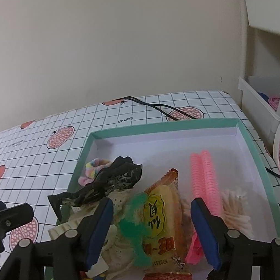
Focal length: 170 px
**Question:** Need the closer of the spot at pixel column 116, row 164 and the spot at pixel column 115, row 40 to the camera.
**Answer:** The spot at pixel column 116, row 164

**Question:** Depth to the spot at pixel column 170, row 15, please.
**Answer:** 12.7 inches

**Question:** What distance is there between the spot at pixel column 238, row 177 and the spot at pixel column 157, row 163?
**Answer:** 4.2 inches

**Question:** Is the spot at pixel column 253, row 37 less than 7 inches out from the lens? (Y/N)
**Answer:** N

